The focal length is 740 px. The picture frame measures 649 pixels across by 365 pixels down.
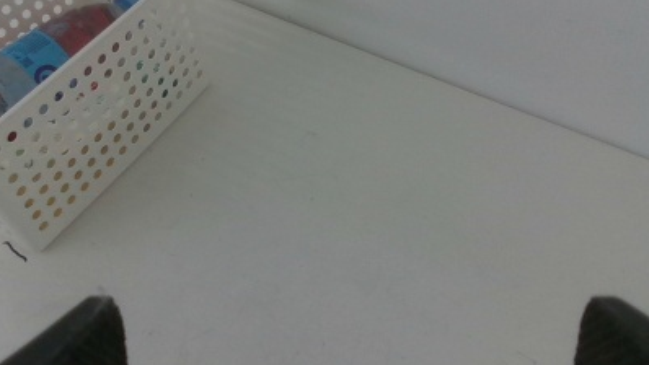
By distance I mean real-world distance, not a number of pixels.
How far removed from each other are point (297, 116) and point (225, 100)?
2.93 inches

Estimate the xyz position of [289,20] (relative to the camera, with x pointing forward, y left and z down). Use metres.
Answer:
(0.764, 0.037, -0.169)

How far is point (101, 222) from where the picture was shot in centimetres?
61.7

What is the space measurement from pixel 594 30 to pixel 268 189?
11.21 inches

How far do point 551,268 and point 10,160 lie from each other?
0.402 m

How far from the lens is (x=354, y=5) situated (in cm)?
68.9

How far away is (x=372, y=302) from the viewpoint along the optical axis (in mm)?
550

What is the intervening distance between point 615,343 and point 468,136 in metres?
0.548

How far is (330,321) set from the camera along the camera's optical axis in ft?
1.781

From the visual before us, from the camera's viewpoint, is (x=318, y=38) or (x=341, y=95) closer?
(x=341, y=95)

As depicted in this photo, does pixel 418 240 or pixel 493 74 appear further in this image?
pixel 493 74

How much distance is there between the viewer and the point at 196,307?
1.835ft

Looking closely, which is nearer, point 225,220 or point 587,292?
point 587,292

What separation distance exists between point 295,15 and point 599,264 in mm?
383

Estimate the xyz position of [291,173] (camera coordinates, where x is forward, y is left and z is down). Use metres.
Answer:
(0.632, 0.029, -0.008)

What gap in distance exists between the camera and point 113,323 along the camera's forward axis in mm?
111

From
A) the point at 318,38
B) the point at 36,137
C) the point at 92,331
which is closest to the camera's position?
the point at 92,331

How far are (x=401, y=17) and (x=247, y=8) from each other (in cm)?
19.3

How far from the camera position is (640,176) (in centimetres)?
60.3

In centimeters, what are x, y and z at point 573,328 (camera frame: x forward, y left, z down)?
(52.8, -17.4, 10.2)

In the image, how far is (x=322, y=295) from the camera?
21.91 inches

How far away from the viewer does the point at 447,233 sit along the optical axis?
0.582 m

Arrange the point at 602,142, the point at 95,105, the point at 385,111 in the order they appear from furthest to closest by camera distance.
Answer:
1. the point at 385,111
2. the point at 602,142
3. the point at 95,105
